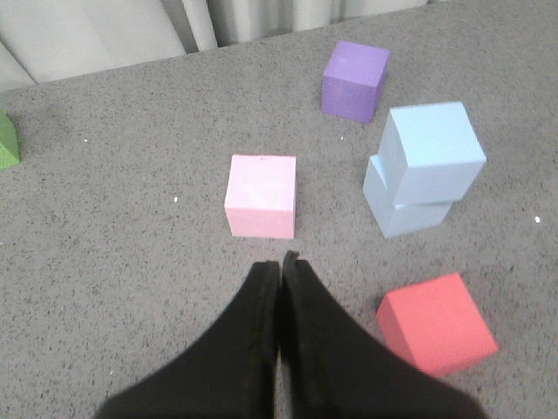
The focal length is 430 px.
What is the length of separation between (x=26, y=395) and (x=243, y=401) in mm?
393

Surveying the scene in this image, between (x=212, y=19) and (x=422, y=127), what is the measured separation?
1.201 ft

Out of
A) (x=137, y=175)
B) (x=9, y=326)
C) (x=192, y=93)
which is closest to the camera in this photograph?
(x=9, y=326)

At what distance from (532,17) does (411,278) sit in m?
0.429

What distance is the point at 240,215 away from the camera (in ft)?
1.274

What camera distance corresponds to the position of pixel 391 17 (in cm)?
60.0

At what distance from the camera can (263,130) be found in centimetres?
50.2

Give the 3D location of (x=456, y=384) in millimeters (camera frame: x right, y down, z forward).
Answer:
(143, 157, 348)

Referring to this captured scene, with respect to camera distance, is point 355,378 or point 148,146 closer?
point 355,378

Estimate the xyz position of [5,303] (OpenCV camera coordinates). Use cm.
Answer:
(-25.6, 10.6, 40.3)

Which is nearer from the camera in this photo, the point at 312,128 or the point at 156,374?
the point at 156,374

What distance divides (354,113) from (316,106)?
0.050 meters

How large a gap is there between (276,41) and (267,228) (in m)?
0.299

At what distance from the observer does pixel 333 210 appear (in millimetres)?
440

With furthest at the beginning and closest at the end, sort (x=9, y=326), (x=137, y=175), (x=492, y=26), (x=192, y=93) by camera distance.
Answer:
1. (x=492, y=26)
2. (x=192, y=93)
3. (x=137, y=175)
4. (x=9, y=326)

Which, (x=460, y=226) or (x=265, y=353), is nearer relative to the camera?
(x=265, y=353)

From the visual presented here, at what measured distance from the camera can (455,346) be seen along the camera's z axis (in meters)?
0.308

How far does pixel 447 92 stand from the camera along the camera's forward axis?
0.521 meters

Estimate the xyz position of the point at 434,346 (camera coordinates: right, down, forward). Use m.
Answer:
(0.111, 0.112, 0.308)

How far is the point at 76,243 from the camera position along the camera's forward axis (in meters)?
0.434

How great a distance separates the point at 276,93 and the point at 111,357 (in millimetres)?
340

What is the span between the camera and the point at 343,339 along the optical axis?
0.077m

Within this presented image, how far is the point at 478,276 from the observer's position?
396 millimetres
